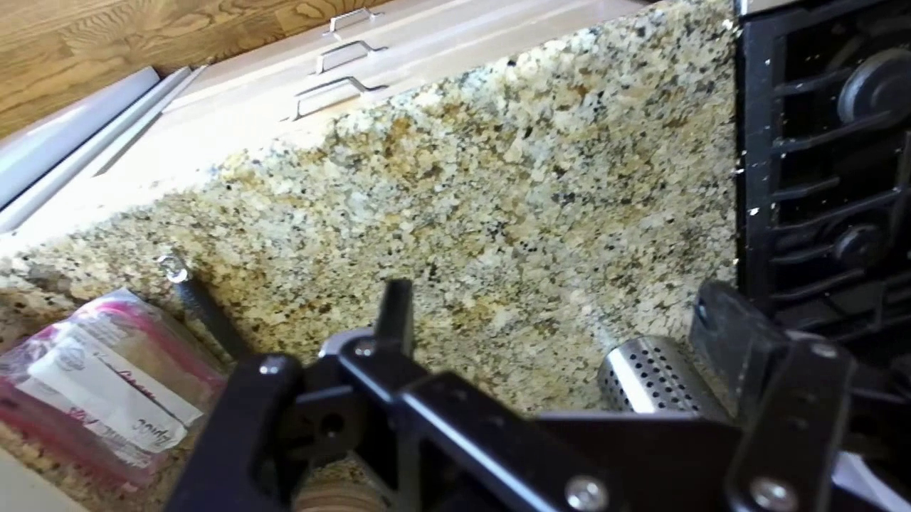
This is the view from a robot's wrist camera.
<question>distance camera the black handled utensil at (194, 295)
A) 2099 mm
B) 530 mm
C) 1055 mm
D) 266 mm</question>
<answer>B</answer>
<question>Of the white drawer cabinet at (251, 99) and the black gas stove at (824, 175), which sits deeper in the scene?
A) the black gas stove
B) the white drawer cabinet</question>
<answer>B</answer>
